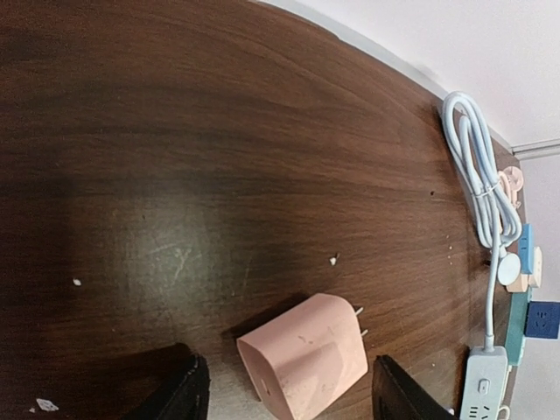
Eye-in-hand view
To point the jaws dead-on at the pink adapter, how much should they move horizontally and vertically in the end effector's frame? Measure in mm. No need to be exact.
right: 5 millimeters; up: 3 millimeters
